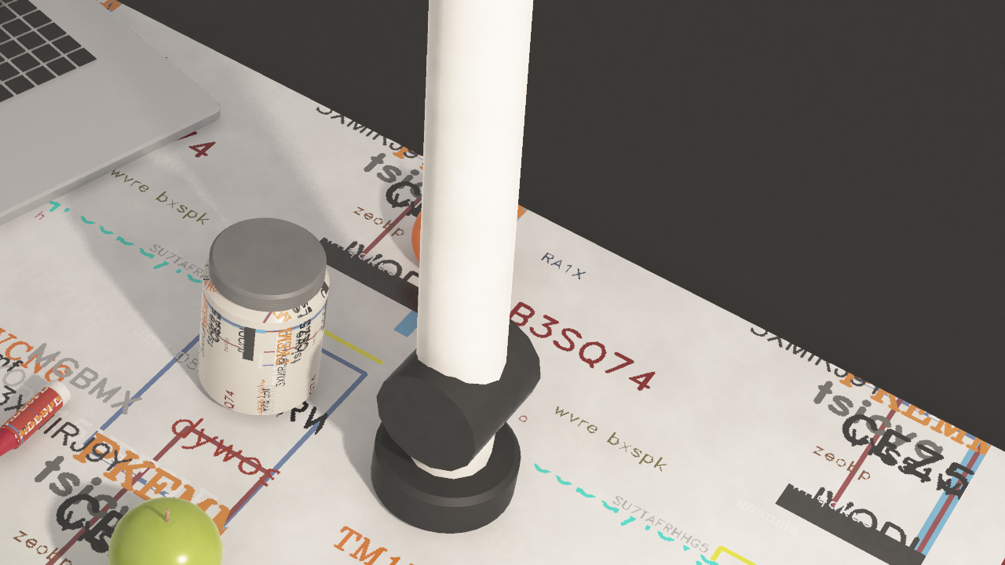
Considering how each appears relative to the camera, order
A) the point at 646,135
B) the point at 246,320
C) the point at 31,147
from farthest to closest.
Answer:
the point at 646,135 → the point at 31,147 → the point at 246,320

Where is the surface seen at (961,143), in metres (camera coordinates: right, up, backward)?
(0.584, 0.176, -2.698)

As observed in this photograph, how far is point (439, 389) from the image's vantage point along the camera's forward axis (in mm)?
1278

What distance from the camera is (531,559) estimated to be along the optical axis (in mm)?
1357

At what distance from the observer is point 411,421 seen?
4.299ft

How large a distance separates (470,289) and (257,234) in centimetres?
19.5

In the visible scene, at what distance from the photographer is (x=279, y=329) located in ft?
4.423

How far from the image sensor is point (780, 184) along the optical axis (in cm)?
259.2

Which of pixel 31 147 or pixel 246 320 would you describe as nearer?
pixel 246 320

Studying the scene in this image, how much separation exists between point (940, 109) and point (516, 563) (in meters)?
1.551

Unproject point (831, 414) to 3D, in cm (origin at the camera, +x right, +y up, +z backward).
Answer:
(23.0, -9.3, -148.5)

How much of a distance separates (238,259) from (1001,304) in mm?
1371

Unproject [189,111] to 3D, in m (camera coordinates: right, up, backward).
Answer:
(-0.236, 0.129, -1.600)

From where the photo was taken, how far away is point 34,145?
5.085 feet

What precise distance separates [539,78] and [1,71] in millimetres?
1157

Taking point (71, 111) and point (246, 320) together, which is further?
point (71, 111)

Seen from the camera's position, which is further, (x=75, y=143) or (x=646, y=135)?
(x=646, y=135)

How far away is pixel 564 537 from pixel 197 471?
0.793 ft

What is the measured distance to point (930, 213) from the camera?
259.4cm

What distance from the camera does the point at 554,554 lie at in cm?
136.3

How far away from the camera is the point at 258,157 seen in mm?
1592

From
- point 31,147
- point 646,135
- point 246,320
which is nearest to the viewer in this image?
point 246,320

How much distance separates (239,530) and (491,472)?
0.164 metres
